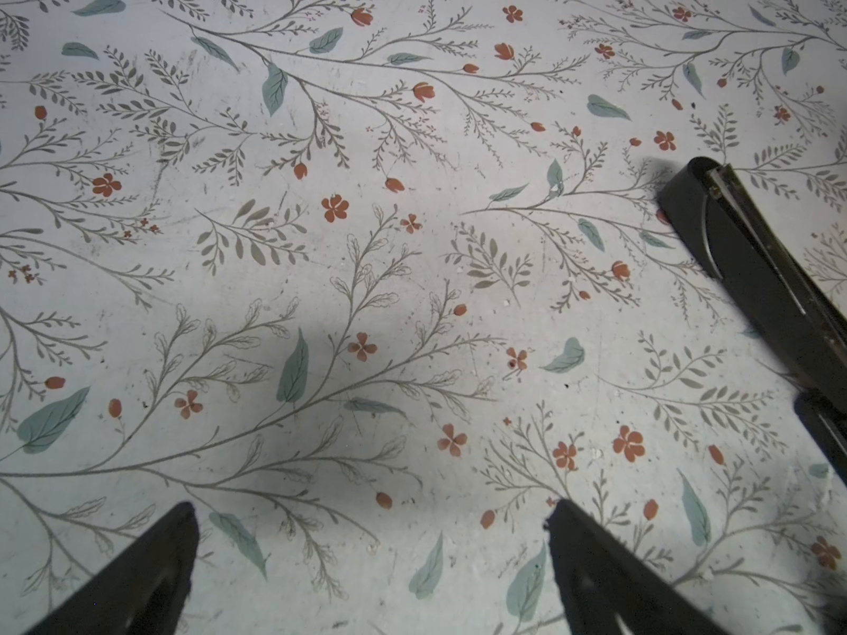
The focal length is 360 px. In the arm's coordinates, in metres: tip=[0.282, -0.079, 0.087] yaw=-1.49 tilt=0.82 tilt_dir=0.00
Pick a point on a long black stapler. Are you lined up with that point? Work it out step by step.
Long black stapler: at (716, 219)
Where the gripper would land if it went straight down: (355, 495)
Offset right in the picture ≈ 0.205 m
Offset up in the picture ≈ 0.133 m
Picture right, in the arm's axes = (cos(yaw), sin(yaw)) = (cos(-1.49), sin(-1.49)) = (0.081, -0.997)
Picture up, in the arm's axes = (-sin(yaw), cos(yaw)) = (0.997, 0.081)
Move = offset right × picture right + offset up × picture up = 0.205 × (0.081, -0.997) + 0.133 × (0.997, 0.081) = (0.149, -0.194) m
New position = tip + move = (0.282, -0.079) + (0.149, -0.194) = (0.431, -0.273) m
Distance to move = √(0.149² + (-0.194)²) = 0.245 m
Lined up (within 0.02 m)? 0.245 ≥ 0.02, so no
